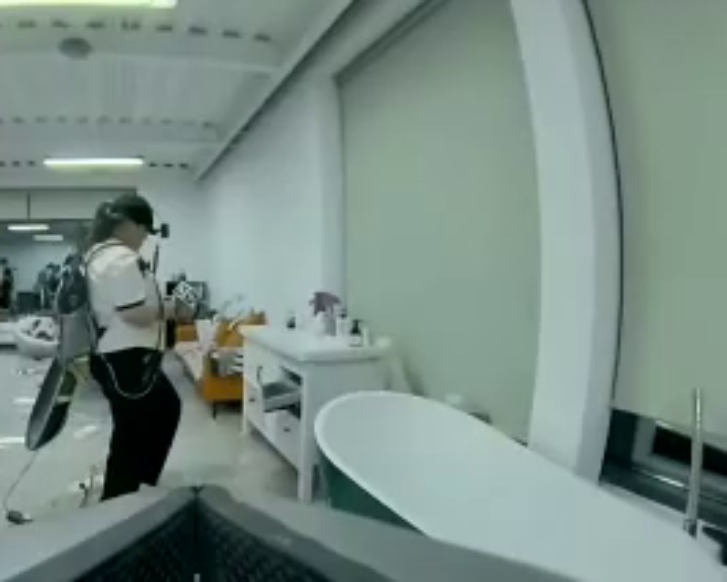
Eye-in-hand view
estimated depth of pixel [383, 12]: 210 cm.
pixel [247, 474] distance from viewpoint: 218 cm.
direct distance pixel [247, 474]–pixel [547, 523]: 161 cm.
pixel [378, 370] observed depth: 217 cm.
estimated 3D distance, pixel [427, 504] to pixel [383, 12]: 234 cm.
